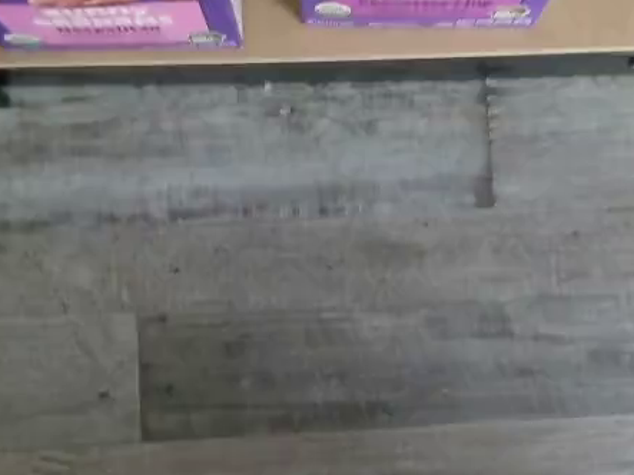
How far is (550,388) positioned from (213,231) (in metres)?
0.246

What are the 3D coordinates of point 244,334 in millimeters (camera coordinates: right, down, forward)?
(-48, 64, 570)

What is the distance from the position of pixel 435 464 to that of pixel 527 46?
0.884 feet

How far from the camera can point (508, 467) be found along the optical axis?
55.4cm

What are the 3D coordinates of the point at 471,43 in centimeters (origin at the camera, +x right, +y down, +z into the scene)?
(9.3, -11.6, 52.4)

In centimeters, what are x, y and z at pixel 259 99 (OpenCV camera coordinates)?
(-3.9, -9.3, 59.3)

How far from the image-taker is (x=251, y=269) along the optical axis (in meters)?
0.576

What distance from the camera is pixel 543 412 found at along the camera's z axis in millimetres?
558

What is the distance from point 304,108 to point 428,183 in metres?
0.099

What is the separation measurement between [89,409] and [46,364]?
41mm

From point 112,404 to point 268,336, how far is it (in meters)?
0.110

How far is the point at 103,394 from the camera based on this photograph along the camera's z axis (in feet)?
1.863

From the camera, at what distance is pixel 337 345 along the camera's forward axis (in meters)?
0.568

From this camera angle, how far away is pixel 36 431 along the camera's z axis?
1.858 feet

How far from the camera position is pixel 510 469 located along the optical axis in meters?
0.554

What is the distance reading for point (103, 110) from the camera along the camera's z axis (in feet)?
1.951

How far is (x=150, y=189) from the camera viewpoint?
58.6 cm

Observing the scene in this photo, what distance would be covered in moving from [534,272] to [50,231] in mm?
323
